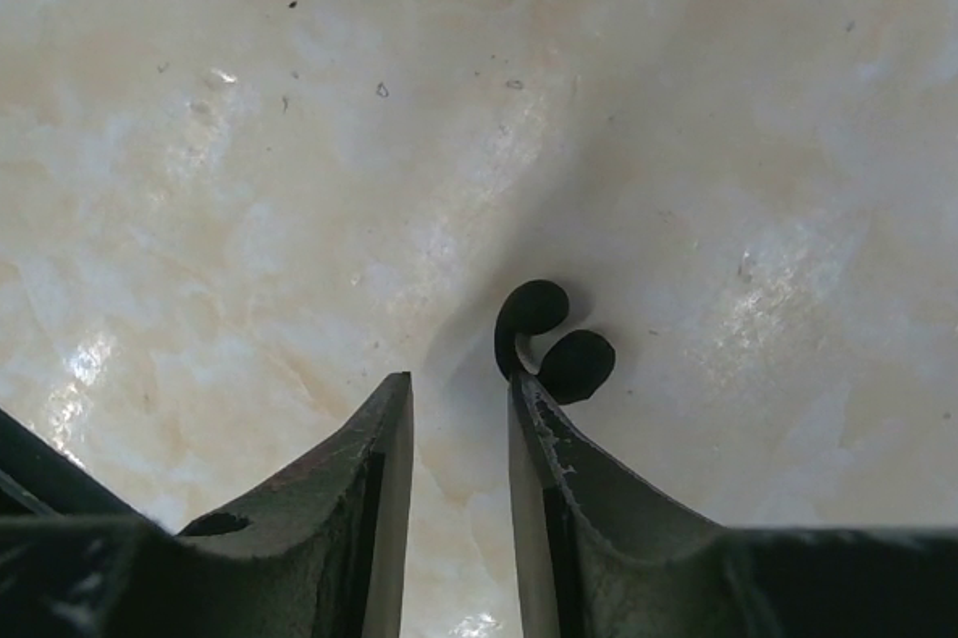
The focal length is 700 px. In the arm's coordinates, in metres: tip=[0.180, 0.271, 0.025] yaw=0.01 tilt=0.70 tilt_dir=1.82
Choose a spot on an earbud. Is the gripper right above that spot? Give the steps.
Earbud: at (554, 352)
Spot straight below the gripper: (474, 369)
Gap right in the picture ≈ 0.019 m
Gap up in the picture ≈ 0.006 m
Picture right, in the arm's axes = (cos(yaw), sin(yaw)) = (cos(0.01), sin(0.01)) = (1.000, 0.010)
Picture up, in the arm's axes = (-sin(yaw), cos(yaw)) = (-0.010, 1.000)
Move = gap right × picture right + gap up × picture up = 0.019 × (1.000, 0.010) + 0.006 × (-0.010, 1.000) = (0.019, 0.006) m
Target = tip + move = (0.180, 0.271) + (0.019, 0.006) = (0.199, 0.277) m
Length of the move = √(0.019² + 0.006²) = 0.01992 m
Lined up (within 0.02 m)? 0.01992 < 0.02, so yes
